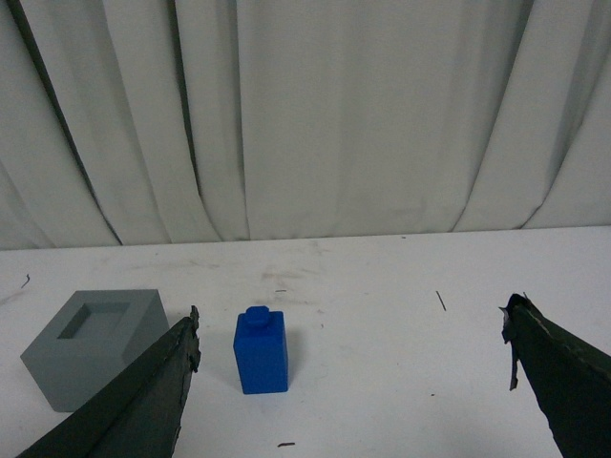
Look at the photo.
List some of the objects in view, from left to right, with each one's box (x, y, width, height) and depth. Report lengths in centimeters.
1. gray box: [21, 290, 148, 122]; 36.2 cm
2. blue block: [234, 305, 54, 89]; 34.2 cm

